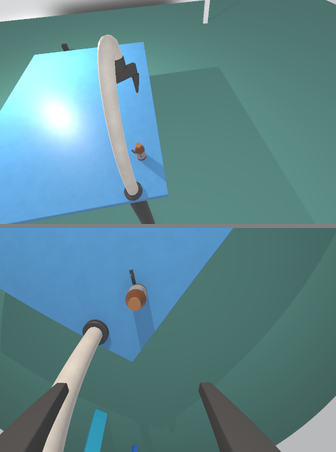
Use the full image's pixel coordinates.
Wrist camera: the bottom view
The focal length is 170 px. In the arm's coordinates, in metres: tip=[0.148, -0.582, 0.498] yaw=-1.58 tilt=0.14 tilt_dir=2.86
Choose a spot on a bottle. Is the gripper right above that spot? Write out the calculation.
Bottle: pixel (136, 297)
Where the gripper would land: (146, 280)
Error right in the picture ≈ -0.021 m
Error up in the picture ≈ -0.023 m
Picture right, in the arm's axes = (cos(yaw), sin(yaw)) = (cos(-1.58), sin(-1.58)) = (-0.009, -1.000)
Picture up, in the arm's axes = (-sin(yaw), cos(yaw)) = (1.000, -0.009)
Move = error right × picture right + error up × picture up = -0.021 × (-0.009, -1.000) + (-0.023) × (1.000, -0.009) = (-0.023, 0.021) m
Target = tip + move = (0.148, -0.582) + (-0.023, 0.021) = (0.125, -0.561) m
Distance to move = √((-0.023)² + 0.021²) = 0.031 m
Lined up (within 0.02 m)? 0.031 ≥ 0.02, so no
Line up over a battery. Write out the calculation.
Battery: pixel (132, 276)
Where the gripper would land: (146, 280)
Error right in the picture ≈ -0.040 m
Error up in the picture ≈ 0.013 m
Picture right, in the arm's axes = (cos(yaw), sin(yaw)) = (cos(-1.58), sin(-1.58)) = (-0.009, -1.000)
Picture up, in the arm's axes = (-sin(yaw), cos(yaw)) = (1.000, -0.009)
Move = error right × picture right + error up × picture up = -0.040 × (-0.009, -1.000) + 0.013 × (1.000, -0.009) = (0.013, 0.040) m
Target = tip + move = (0.148, -0.582) + (0.013, 0.040) = (0.161, -0.542) m
Distance to move = √(0.013² + 0.040²) = 0.042 m
Lined up before the move (within 0.02 m)? 0.042 ≥ 0.02, so no
